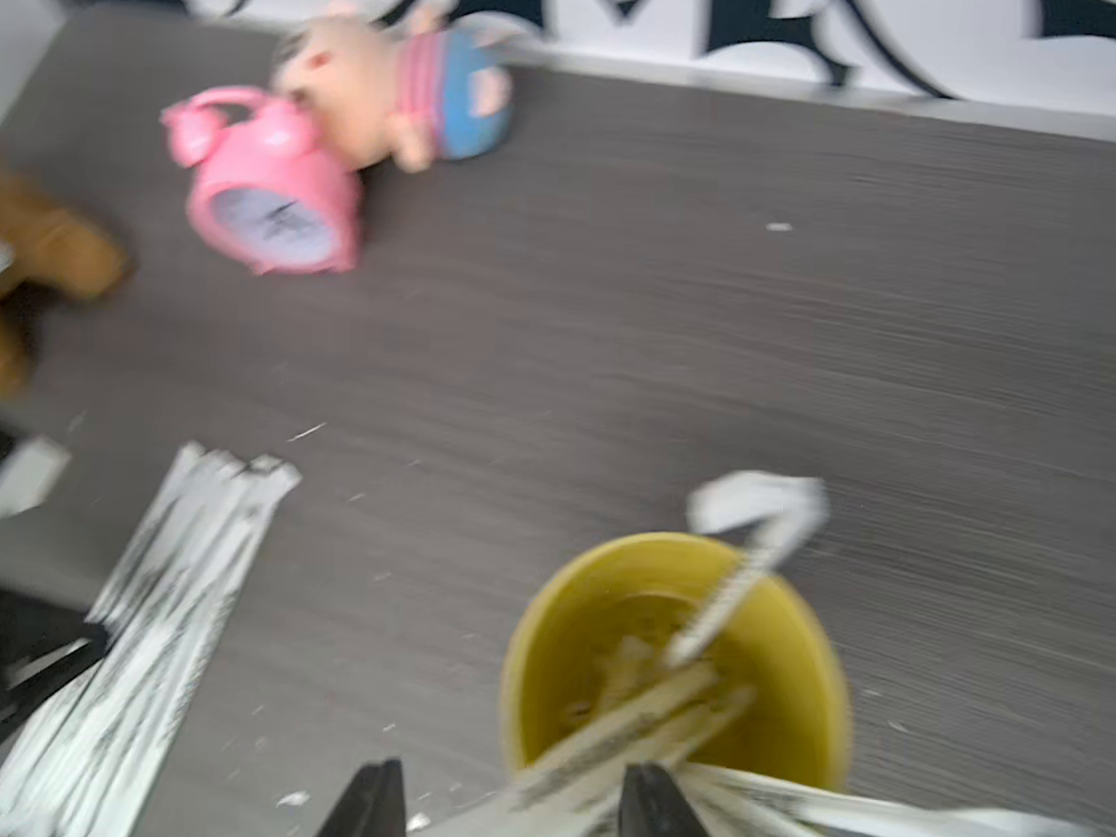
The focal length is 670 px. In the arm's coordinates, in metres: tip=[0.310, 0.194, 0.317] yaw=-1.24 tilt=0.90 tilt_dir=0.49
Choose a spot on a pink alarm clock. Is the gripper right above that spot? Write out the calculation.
Pink alarm clock: pixel (275, 199)
Spot straight below the gripper: (629, 752)
Error right in the image ≈ -0.211 m
Error up in the image ≈ 0.308 m
Image right, in the arm's axes = (cos(yaw), sin(yaw)) = (cos(-1.24), sin(-1.24)) = (0.325, -0.946)
Image up, in the arm's axes = (-sin(yaw), cos(yaw)) = (0.946, 0.325)
Move = error right × image right + error up × image up = -0.211 × (0.325, -0.946) + 0.308 × (0.946, 0.325) = (0.223, 0.300) m
Goal = tip + move = (0.310, 0.194) + (0.223, 0.300) = (0.533, 0.494) m
Length of the move = √(0.223² + 0.300²) = 0.374 m
Lined up (within 0.02 m)? 0.374 ≥ 0.02, so no
